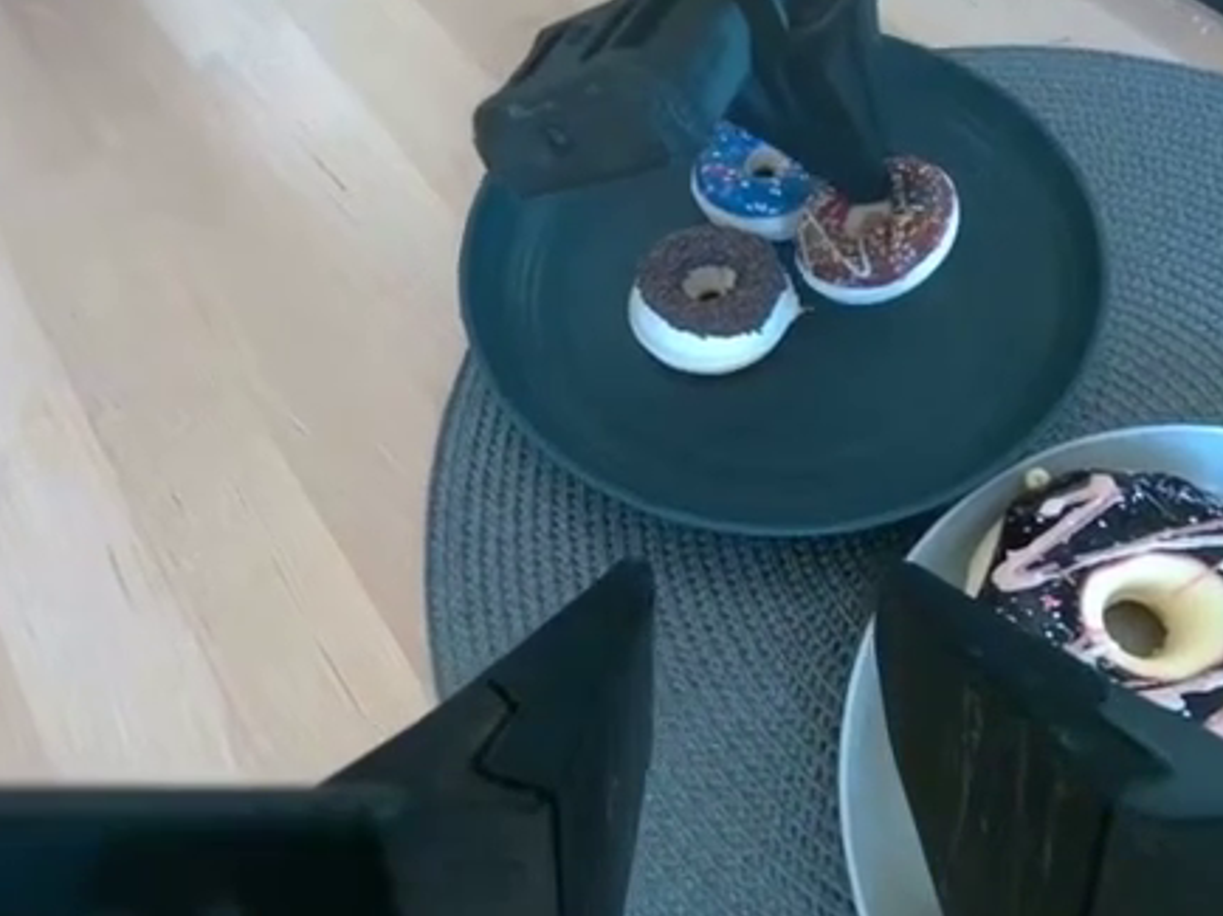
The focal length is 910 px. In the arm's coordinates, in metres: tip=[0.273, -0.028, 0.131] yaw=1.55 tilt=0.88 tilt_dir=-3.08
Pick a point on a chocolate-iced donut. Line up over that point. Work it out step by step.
Chocolate-iced donut: at (1148, 613)
Where the gripper would land: (780, 810)
Offset right in the picture ≈ 0.095 m
Offset up in the picture ≈ 0.043 m
Picture right, in the arm's axes = (cos(yaw), sin(yaw)) = (cos(1.55), sin(1.55)) = (0.021, 1.000)
Picture up, in the arm's axes = (-sin(yaw), cos(yaw)) = (-1.000, 0.021)
Move = offset right × picture right + offset up × picture up = 0.095 × (0.021, 1.000) + 0.043 × (-1.000, 0.021) = (-0.041, 0.096) m
New position = tip + move = (0.273, -0.028) + (-0.041, 0.096) = (0.232, 0.068) m
Length of the move = √((-0.041)² + 0.096²) = 0.104 m
Already lined up (within 0.02 m)? 0.104 ≥ 0.02, so no
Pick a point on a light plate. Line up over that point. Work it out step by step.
Light plate: at (872, 782)
Where the gripper would land: (780, 810)
Offset right in the picture ≈ 0.022 m
Offset up in the picture ≈ 0.003 m
Picture right, in the arm's axes = (cos(yaw), sin(yaw)) = (cos(1.55), sin(1.55)) = (0.021, 1.000)
Picture up, in the arm's axes = (-sin(yaw), cos(yaw)) = (-1.000, 0.021)
Move = offset right × picture right + offset up × picture up = 0.022 × (0.021, 1.000) + 0.003 × (-1.000, 0.021) = (-0.003, 0.022) m
New position = tip + move = (0.273, -0.028) + (-0.003, 0.022) = (0.270, -0.006) m
Length of the move = √((-0.003)² + 0.022²) = 0.022 m
Already lined up (within 0.02 m)? 0.022 ≥ 0.02, so no
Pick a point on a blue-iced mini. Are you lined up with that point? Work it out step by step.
Blue-iced mini: at (748, 173)
Where the gripper would land: (780, 810)
Offset right in the picture ≈ -0.001 m
Offset up in the picture ≈ 0.195 m
Picture right, in the arm's axes = (cos(yaw), sin(yaw)) = (cos(1.55), sin(1.55)) = (0.021, 1.000)
Picture up, in the arm's axes = (-sin(yaw), cos(yaw)) = (-1.000, 0.021)
Move = offset right × picture right + offset up × picture up = -0.001 × (0.021, 1.000) + 0.195 × (-1.000, 0.021) = (-0.195, 0.003) m
New position = tip + move = (0.273, -0.028) + (-0.195, 0.003) = (0.078, -0.025) m
Length of the move = √((-0.195)² + 0.003²) = 0.195 m
Lined up (within 0.02 m)? 0.195 ≥ 0.02, so no
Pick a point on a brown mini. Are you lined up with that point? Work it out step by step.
Brown mini: at (711, 294)
Where the gripper would land: (780, 810)
Offset right in the picture ≈ -0.014 m
Offset up in the picture ≈ 0.147 m
Picture right, in the arm's axes = (cos(yaw), sin(yaw)) = (cos(1.55), sin(1.55)) = (0.021, 1.000)
Picture up, in the arm's axes = (-sin(yaw), cos(yaw)) = (-1.000, 0.021)
Move = offset right × picture right + offset up × picture up = -0.014 × (0.021, 1.000) + 0.147 × (-1.000, 0.021) = (-0.147, -0.011) m
New position = tip + move = (0.273, -0.028) + (-0.147, -0.011) = (0.126, -0.039) m
Length of the move = √((-0.147)² + (-0.011)²) = 0.147 m
Lined up (within 0.02 m)? 0.147 ≥ 0.02, so no
